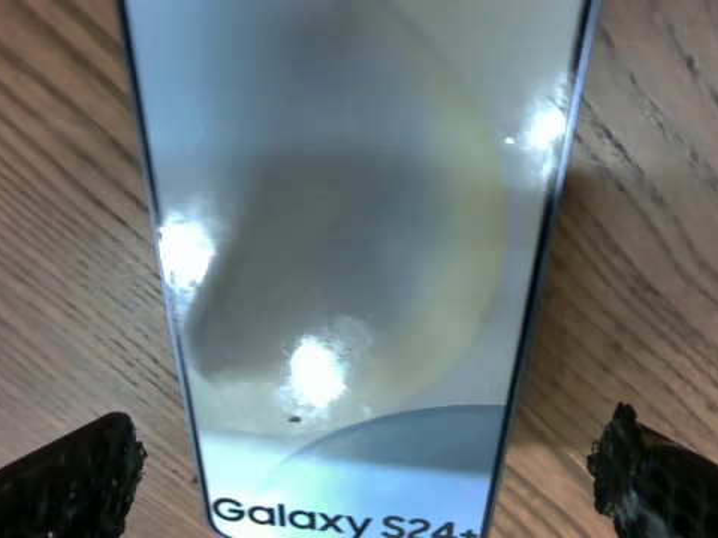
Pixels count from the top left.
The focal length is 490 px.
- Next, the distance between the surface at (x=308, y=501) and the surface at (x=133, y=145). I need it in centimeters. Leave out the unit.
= 9.3
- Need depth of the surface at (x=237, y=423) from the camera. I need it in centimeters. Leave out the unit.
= 11.4
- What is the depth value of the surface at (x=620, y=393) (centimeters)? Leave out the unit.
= 11.0
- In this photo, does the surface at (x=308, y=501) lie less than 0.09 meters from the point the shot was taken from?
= no
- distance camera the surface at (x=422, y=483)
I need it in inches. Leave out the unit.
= 4.6
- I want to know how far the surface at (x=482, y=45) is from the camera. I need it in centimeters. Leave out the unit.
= 7.4
